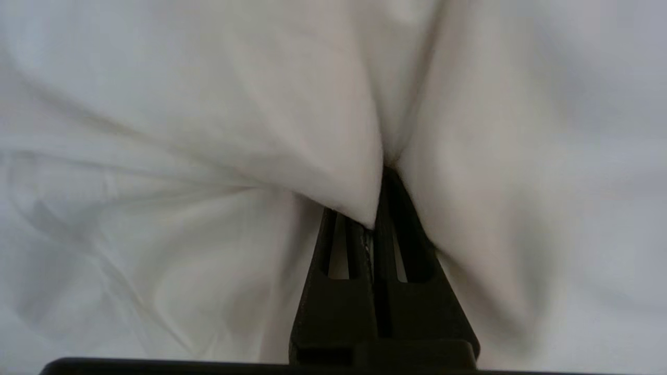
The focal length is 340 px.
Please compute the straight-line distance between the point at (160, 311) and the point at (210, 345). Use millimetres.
Somewhere around 26 mm.

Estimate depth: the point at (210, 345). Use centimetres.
14.8 cm, roughly.

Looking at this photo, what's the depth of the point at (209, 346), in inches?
The camera is 5.9 in from the point at (209, 346).

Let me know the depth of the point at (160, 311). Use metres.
The camera is 0.146 m from the point at (160, 311).

